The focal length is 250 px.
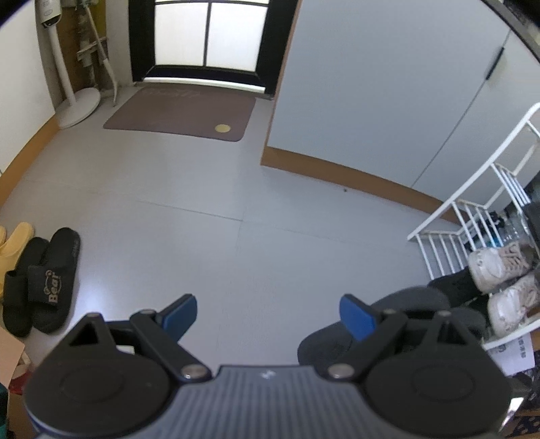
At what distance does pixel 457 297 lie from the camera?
1.647 feet

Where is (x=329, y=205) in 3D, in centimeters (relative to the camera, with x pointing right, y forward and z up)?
(18.3, 72.4, 9.8)

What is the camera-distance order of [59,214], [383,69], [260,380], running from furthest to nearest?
[59,214], [383,69], [260,380]

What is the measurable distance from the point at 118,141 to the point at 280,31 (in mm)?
758

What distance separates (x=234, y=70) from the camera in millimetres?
933

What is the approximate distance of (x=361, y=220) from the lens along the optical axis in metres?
0.718

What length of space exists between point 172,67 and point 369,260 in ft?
3.795

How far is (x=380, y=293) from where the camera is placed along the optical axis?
59.8 cm

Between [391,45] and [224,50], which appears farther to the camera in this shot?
[224,50]

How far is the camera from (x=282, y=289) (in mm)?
561

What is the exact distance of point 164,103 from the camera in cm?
88.8

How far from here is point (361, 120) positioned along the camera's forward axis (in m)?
0.557

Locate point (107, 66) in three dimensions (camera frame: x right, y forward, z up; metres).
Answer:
(-0.714, 0.742, 0.765)

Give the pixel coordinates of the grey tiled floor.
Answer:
(202,189)

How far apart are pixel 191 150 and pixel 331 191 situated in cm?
46.5

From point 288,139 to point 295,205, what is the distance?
0.612ft

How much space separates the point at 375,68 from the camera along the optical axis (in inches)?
16.86

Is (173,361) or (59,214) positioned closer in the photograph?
(173,361)
